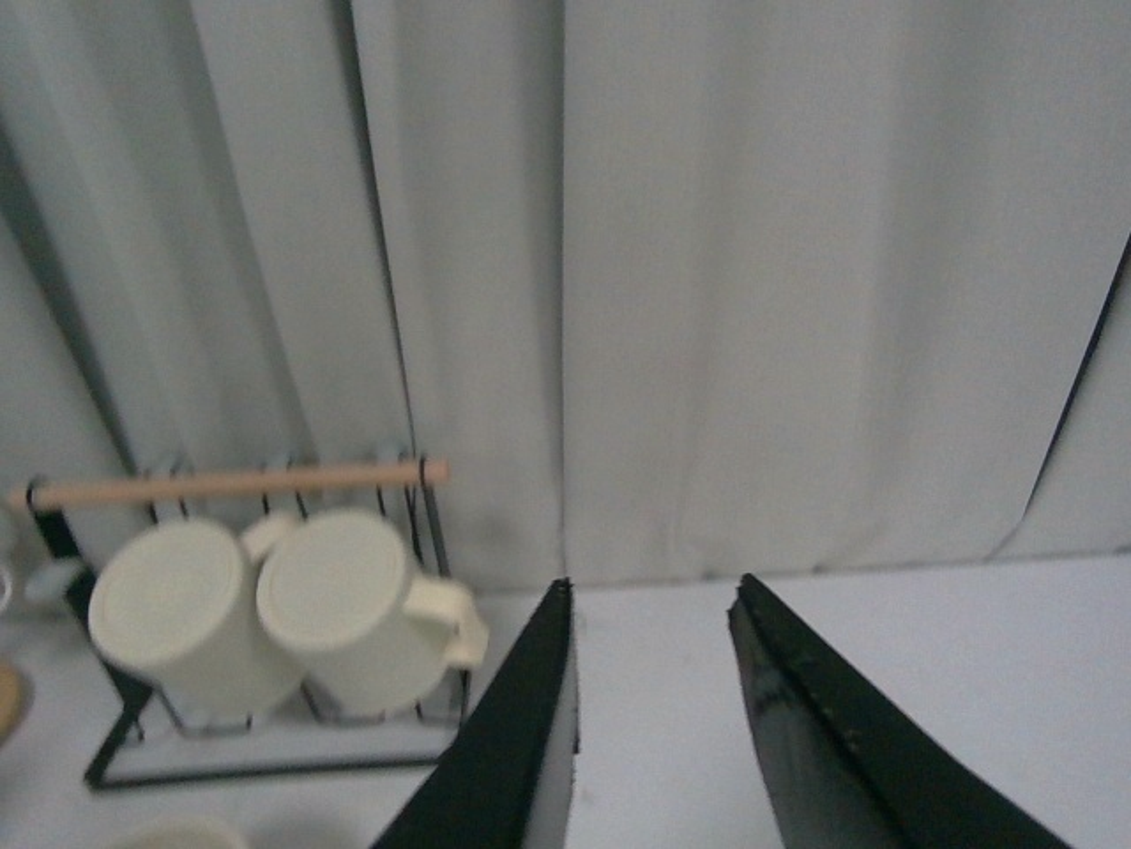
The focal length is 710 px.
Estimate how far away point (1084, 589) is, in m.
0.530
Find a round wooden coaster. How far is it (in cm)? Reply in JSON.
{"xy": [9, 680], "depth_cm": 48.2}
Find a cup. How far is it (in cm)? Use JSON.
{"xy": [391, 637], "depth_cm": 33.8}
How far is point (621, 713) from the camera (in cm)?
45.2
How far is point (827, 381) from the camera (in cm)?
44.2
